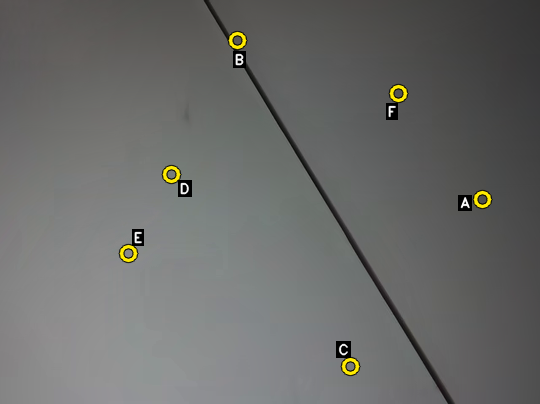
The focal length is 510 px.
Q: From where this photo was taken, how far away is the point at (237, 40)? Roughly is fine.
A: 366 mm
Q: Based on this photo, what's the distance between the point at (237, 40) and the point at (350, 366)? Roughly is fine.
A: 232 mm
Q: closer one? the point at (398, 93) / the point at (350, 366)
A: the point at (350, 366)
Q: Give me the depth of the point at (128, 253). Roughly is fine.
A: 323 mm
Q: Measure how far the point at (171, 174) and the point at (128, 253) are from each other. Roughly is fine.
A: 58 mm
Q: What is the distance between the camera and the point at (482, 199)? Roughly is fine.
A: 311 mm
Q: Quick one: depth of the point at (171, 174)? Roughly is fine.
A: 337 mm
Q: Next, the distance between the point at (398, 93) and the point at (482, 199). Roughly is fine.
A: 87 mm
